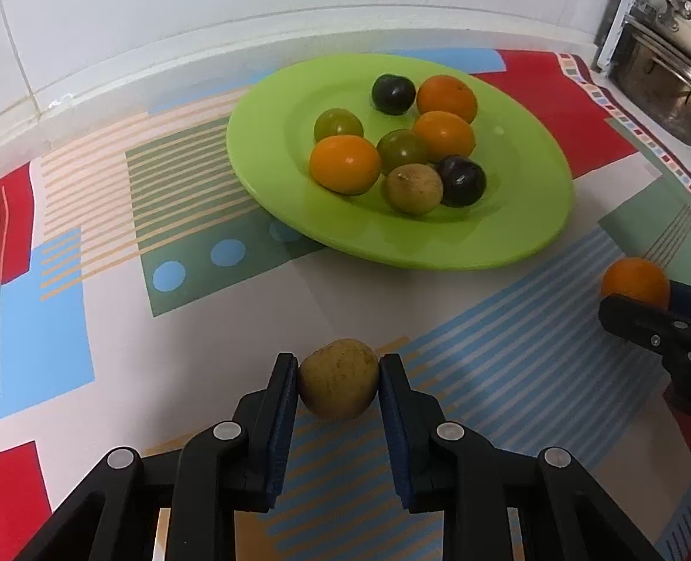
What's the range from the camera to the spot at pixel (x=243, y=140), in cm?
That's 18.6 cm.
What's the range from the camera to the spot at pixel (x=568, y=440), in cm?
That's 12.5 cm.
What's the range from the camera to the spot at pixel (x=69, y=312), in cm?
That's 14.1 cm.
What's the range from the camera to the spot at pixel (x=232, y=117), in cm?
That's 19.4 cm.
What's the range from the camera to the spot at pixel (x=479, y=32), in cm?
That's 29.1 cm.
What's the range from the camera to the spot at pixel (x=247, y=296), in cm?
That's 15.4 cm.
